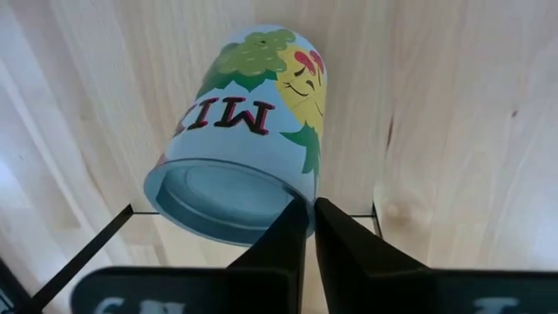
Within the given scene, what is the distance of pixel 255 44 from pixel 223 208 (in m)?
0.075

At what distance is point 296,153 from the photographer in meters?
0.100

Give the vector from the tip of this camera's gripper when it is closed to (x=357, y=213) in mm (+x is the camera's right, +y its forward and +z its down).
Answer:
(47, 103, 21)

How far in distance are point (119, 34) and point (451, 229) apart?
0.310 metres

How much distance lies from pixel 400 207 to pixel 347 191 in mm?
84

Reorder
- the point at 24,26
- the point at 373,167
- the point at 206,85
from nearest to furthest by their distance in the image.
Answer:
1. the point at 206,85
2. the point at 373,167
3. the point at 24,26

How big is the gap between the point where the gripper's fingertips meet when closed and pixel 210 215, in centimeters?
4.7

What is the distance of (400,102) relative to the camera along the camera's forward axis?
0.707 ft

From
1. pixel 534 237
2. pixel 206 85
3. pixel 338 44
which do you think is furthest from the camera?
pixel 534 237

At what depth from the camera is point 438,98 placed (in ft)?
0.691

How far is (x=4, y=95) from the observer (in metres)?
0.254

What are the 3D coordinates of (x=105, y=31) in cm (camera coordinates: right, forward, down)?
(-10.9, 17.4, -8.0)

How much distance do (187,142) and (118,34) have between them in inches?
5.01

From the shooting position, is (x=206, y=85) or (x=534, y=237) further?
(x=534, y=237)

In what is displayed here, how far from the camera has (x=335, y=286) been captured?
76 millimetres

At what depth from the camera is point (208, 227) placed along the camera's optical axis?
12.7cm

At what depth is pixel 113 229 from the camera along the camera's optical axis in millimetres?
219

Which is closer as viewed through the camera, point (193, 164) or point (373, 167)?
point (193, 164)

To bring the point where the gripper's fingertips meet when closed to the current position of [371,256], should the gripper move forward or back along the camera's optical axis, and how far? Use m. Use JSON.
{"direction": "back", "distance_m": 0.047}

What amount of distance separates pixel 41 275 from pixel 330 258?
1.511 ft

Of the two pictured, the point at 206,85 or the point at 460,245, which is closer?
the point at 206,85

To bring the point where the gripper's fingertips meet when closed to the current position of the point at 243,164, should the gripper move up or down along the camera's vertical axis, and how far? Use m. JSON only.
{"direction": "up", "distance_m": 0.018}

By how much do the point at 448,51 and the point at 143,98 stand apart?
0.214 meters

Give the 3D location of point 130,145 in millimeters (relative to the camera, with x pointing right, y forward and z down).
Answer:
(-112, 209, -11)

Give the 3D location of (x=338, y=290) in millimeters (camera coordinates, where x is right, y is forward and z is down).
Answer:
(15, 74, 34)

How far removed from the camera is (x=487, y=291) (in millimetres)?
35

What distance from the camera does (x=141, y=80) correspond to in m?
0.185
